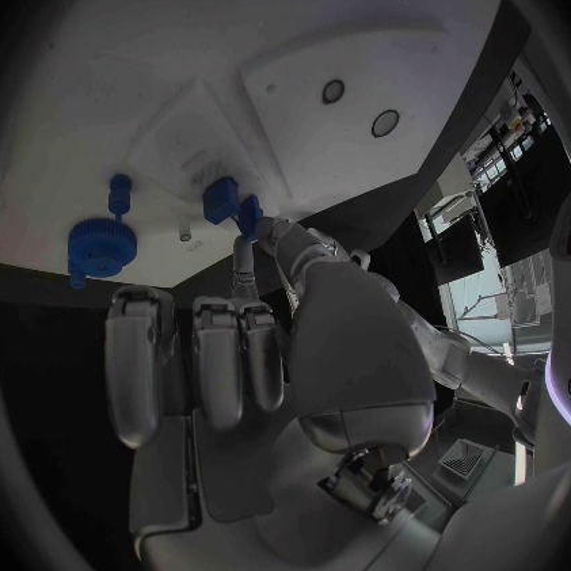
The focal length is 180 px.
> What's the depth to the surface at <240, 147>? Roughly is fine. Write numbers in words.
Nine centimetres
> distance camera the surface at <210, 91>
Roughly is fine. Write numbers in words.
Six centimetres
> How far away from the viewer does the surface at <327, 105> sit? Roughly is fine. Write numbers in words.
Eight centimetres
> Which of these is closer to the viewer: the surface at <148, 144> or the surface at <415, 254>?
The surface at <148, 144>
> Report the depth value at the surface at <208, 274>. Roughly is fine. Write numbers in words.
Twenty-eight centimetres
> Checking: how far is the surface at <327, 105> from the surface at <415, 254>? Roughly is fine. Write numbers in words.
One hundred sixty-one centimetres
